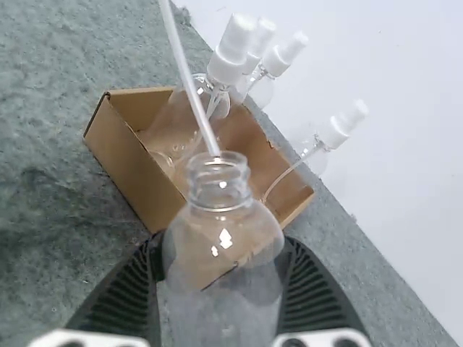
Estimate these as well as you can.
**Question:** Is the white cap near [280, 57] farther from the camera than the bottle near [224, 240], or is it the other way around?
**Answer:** white cap

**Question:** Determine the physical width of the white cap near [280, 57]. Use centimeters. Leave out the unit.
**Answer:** 1.8

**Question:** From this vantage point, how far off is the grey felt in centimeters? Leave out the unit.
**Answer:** 21.3

